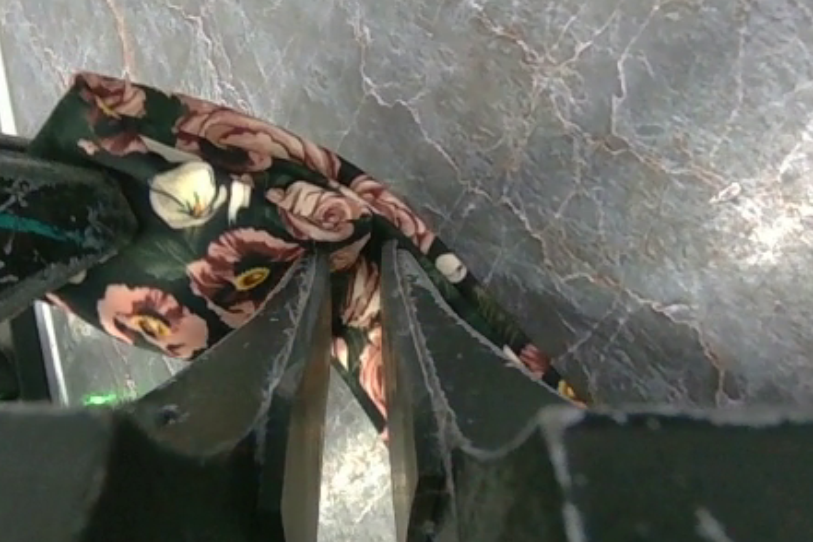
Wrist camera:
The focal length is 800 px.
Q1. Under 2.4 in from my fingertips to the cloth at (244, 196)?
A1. yes

